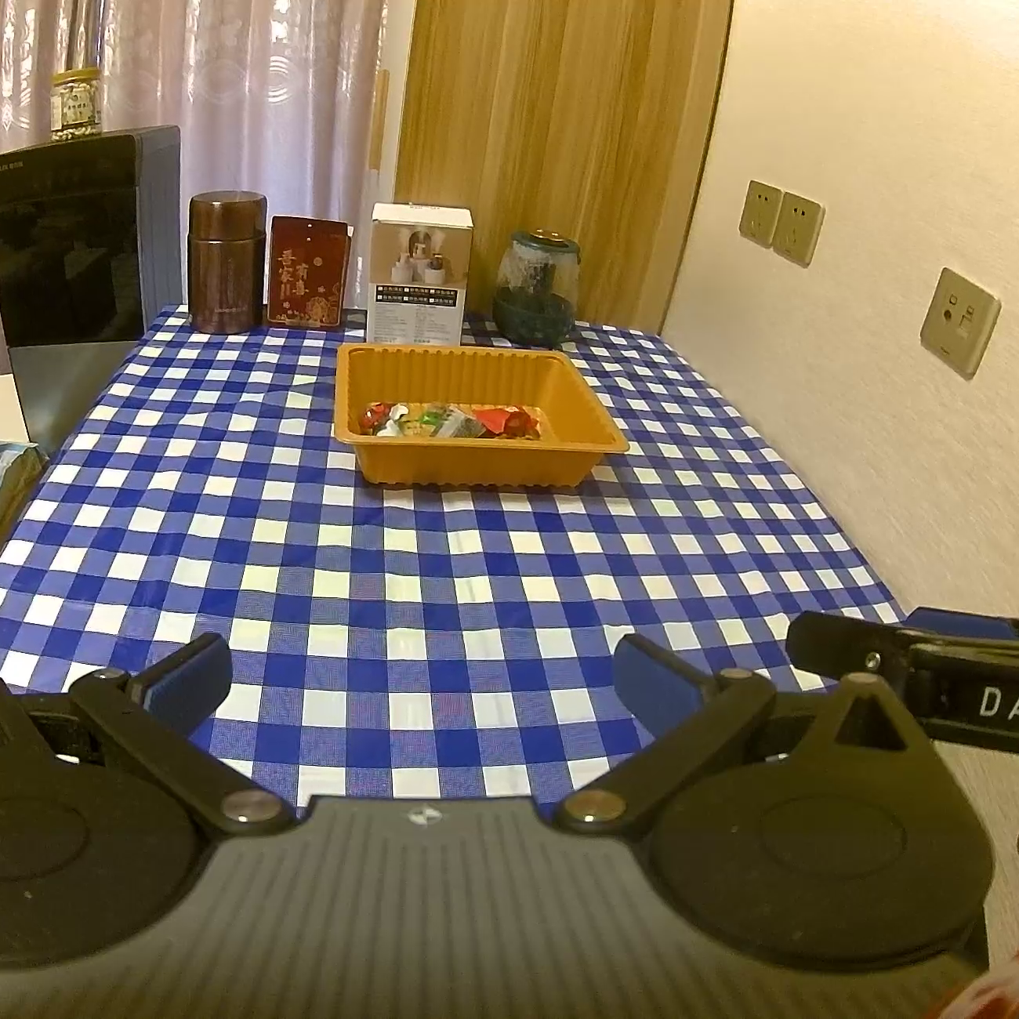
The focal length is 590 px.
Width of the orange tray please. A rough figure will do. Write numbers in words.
twenty-eight centimetres
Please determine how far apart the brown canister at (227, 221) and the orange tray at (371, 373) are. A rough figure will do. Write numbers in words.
thirty-one centimetres
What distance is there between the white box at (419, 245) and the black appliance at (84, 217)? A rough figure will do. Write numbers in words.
sixty centimetres
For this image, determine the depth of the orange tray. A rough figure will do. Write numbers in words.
sixty-seven centimetres
